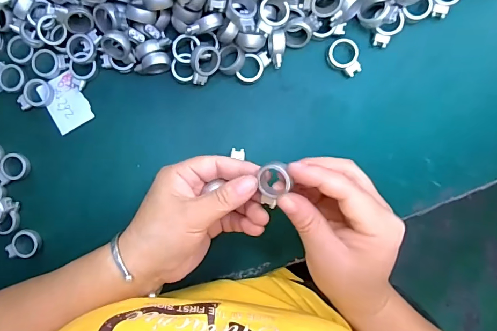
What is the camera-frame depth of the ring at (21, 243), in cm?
36.4
